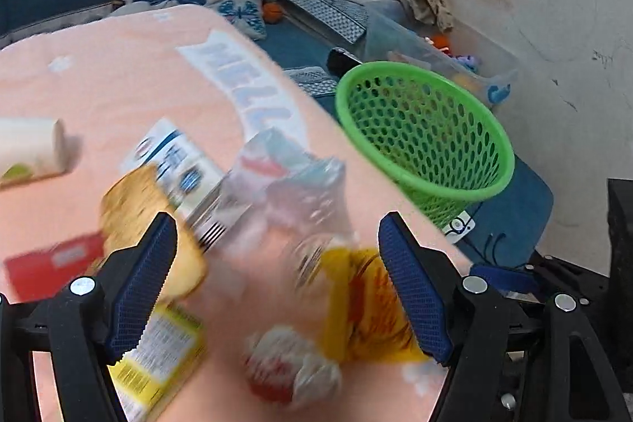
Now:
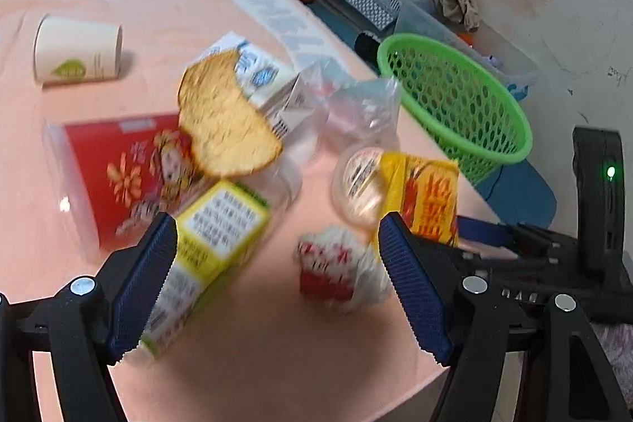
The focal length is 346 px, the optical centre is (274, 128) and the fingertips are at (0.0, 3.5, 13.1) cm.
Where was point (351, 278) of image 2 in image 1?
[292, 386]
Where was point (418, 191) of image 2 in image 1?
[366, 285]
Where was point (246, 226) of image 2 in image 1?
[181, 350]
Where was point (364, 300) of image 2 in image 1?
[311, 400]
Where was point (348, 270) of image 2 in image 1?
[289, 379]
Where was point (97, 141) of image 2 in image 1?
[35, 275]
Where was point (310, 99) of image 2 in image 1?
[245, 194]
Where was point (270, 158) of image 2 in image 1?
[198, 280]
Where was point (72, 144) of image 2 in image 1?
[12, 280]
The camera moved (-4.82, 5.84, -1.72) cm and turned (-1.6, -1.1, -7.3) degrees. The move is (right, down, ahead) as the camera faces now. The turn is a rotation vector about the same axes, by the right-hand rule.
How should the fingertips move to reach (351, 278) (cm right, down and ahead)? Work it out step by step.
Same point in image 1: (292, 386)
Lens distortion: too large to triangulate
Depth: about 17.4 cm
Right of the camera: about 4.2 cm
Down from the camera: about 8.3 cm
From the fingertips = (right, down, depth) - fingertips = (4.2, 8.3, 17.4) - (0.0, 3.5, 13.1) = (4.2, 4.8, 4.3) cm
Between the fingers? no
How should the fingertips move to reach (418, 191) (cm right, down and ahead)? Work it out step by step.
Same point in image 1: (366, 285)
Lens distortion: too large to triangulate
Depth: about 21.7 cm
Right of the camera: about 9.8 cm
Down from the camera: about 4.3 cm
From the fingertips = (right, down, depth) - fingertips = (9.8, 4.3, 21.7) - (0.0, 3.5, 13.1) = (9.8, 0.8, 8.6) cm
Between the fingers? no
